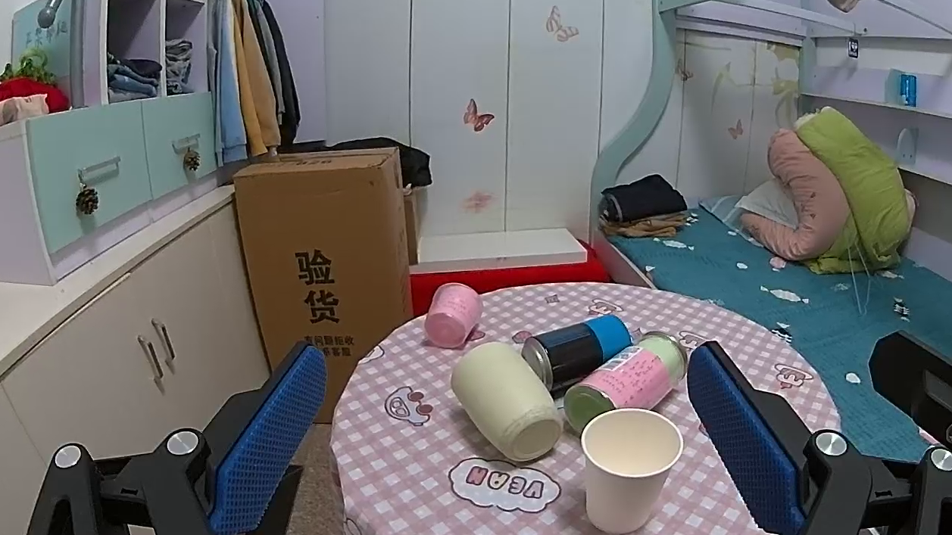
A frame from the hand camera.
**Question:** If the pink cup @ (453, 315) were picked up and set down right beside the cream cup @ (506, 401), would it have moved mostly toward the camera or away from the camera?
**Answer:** toward the camera

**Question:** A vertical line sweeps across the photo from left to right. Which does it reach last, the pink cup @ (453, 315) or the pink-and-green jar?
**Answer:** the pink-and-green jar

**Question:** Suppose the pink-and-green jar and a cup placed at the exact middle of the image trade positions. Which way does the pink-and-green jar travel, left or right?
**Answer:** left

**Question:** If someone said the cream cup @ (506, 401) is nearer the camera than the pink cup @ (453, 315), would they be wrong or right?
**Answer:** right

